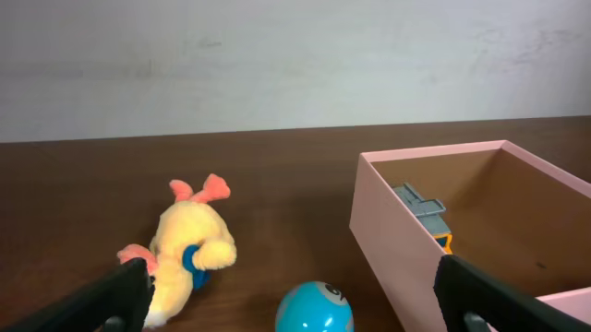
Question: left or right for the plush at column 191, row 244
Answer: left

Question: With respect to the gripper, is the ball at column 315, row 309 located on the left or on the right?
Answer: right

Question: From the camera's perspective on the wrist, up or down to point at the ball at column 315, row 309?
Answer: down

